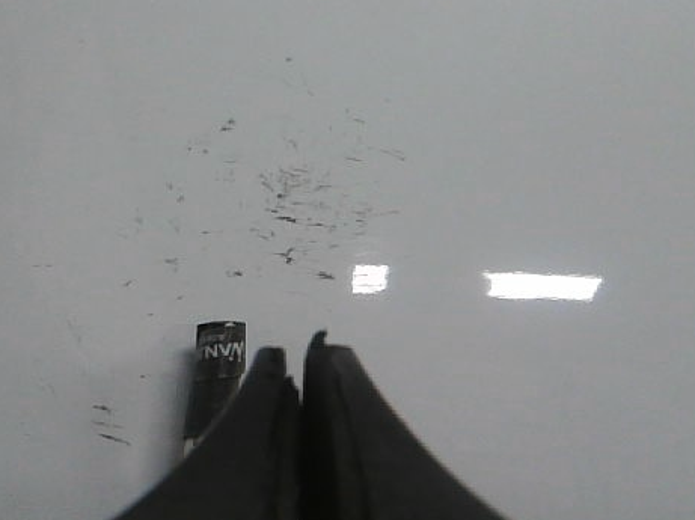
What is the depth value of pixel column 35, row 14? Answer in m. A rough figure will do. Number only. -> 0.34
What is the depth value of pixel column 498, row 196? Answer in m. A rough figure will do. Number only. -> 0.34
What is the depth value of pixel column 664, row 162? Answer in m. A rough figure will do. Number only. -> 0.35
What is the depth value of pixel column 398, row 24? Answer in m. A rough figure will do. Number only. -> 0.35
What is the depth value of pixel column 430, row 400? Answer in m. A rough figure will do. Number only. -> 0.33
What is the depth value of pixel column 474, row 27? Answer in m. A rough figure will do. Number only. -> 0.35
